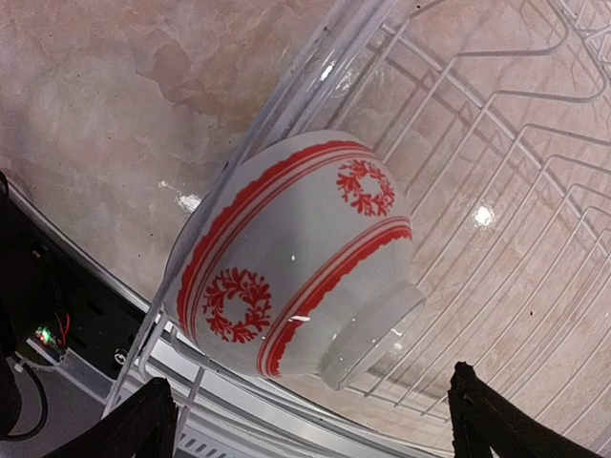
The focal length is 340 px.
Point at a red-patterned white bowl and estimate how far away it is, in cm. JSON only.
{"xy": [291, 285], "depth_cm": 9.5}
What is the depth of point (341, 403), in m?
0.244
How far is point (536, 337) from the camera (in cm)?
24.2
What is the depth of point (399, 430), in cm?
26.1
